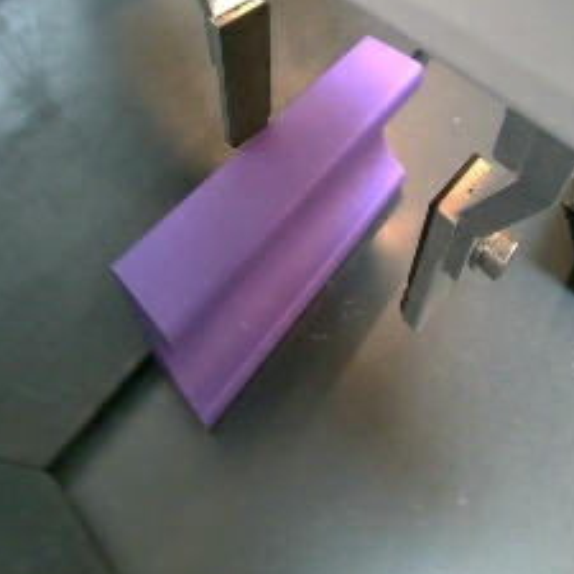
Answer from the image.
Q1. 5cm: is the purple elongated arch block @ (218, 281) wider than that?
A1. Yes.

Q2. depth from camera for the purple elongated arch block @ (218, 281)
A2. It's 13.5cm away.

